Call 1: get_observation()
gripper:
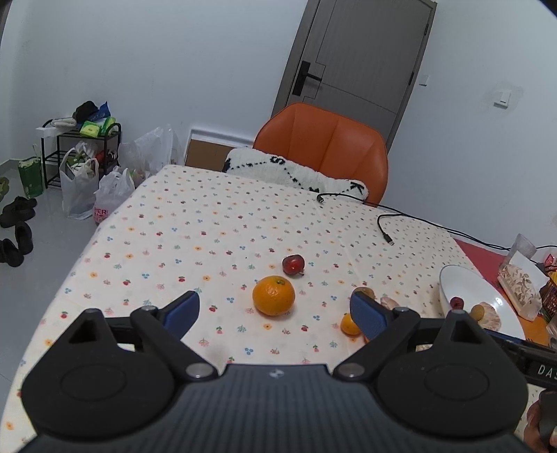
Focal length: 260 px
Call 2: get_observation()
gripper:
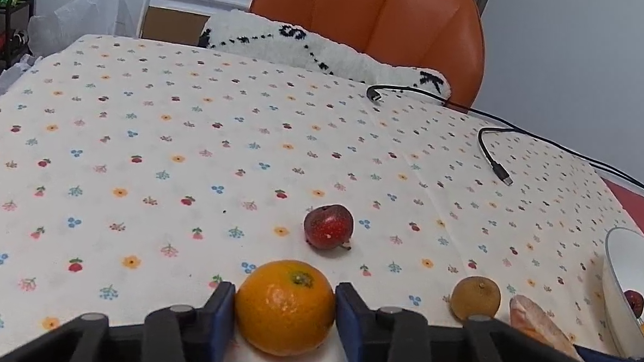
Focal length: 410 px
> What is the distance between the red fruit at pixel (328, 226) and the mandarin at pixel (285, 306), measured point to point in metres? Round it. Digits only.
0.07
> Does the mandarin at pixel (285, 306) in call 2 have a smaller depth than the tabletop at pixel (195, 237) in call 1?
yes
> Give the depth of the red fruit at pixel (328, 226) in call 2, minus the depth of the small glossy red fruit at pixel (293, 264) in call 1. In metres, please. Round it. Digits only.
-0.09
